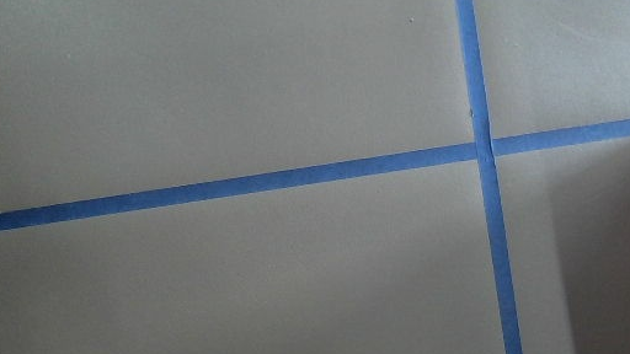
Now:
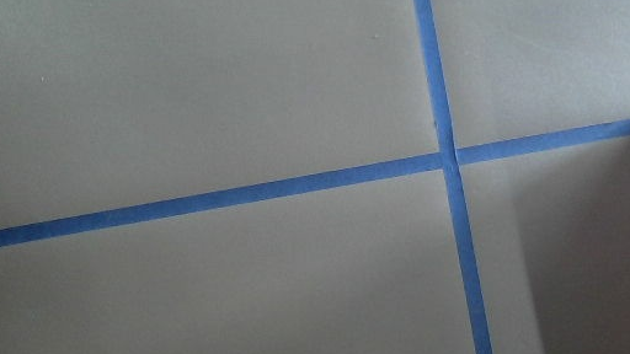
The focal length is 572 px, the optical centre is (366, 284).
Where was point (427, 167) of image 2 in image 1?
[461, 157]
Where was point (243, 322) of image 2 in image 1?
[268, 311]
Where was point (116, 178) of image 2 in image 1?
[142, 160]
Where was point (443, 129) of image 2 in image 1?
[479, 118]
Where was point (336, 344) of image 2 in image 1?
[363, 336]
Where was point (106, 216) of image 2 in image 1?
[132, 199]
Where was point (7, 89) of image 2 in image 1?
[33, 65]
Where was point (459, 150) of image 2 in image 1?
[495, 140]
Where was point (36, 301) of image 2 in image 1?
[59, 284]
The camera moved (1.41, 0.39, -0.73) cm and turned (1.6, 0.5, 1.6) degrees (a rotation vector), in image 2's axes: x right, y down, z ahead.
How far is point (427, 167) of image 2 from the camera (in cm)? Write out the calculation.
In image 1: (461, 157)
Lens distortion: small
Corrected for the turn = (461, 157) rotated by (-1.6, -0.5, -1.6) degrees = (452, 171)
Parallax in x = 452 - 427 = 25 px
Pixels from centre = 452 - 366 = 86 px
Depth = (focal length * move right - pixels from centre * move ahead) / parallax = (572 * 1.41 - 86 * (-0.73)) / 25 = (806.52 - (-62.78)) / 25 = 869.3 / 25 = 34.8 cm
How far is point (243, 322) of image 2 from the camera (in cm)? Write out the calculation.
In image 1: (268, 311)
Lens distortion: small
Corrected for the turn = (268, 311) rotated by (-1.6, -0.5, -1.6) degrees = (264, 330)
Parallax in x = 264 - 243 = 21 px
Pixels from centre = 264 - 366 = -102 px
Depth = (focal length * move right - pixels from centre * move ahead) / parallax = (572 * 1.41 - (-102) * (-0.73)) / 21 = (806.52 - 74.46) / 21 = 732.06 / 21 = 34.9 cm
